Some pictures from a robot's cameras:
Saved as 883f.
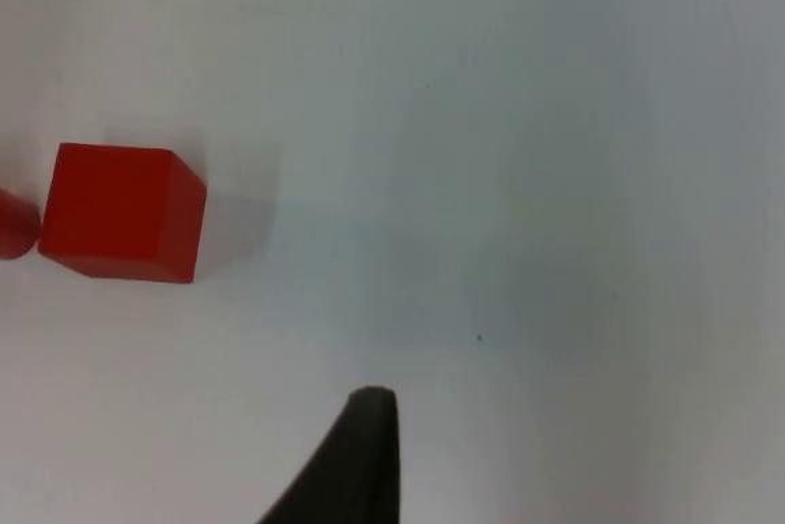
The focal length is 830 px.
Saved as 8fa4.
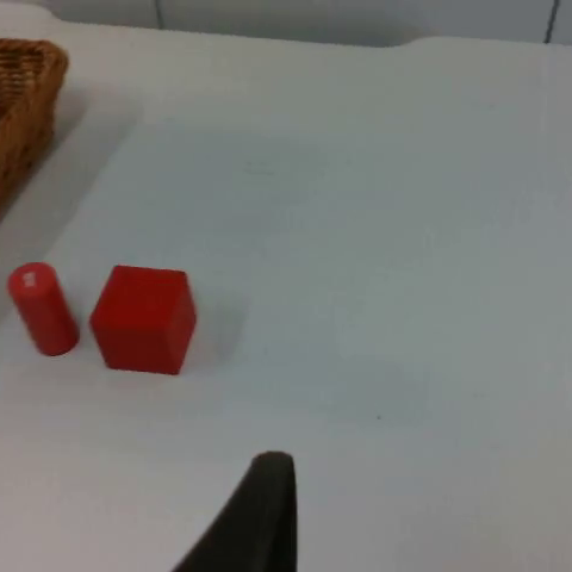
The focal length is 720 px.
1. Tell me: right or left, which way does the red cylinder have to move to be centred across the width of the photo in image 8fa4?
right
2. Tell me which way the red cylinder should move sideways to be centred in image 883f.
right
